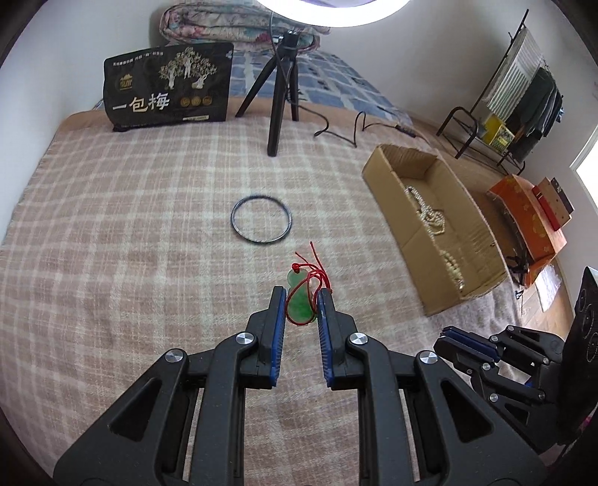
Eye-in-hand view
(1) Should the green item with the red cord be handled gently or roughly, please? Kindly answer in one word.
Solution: Gently
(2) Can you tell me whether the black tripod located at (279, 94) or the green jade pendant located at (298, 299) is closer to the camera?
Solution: the green jade pendant
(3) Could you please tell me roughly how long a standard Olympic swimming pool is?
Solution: 50 metres
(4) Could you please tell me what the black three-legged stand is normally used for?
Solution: Holding a light or camera steady
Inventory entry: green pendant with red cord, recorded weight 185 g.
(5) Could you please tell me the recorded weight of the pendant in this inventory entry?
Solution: 185 g
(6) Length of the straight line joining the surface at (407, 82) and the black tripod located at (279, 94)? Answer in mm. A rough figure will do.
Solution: 1771 mm
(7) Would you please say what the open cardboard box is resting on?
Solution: The checked cloth
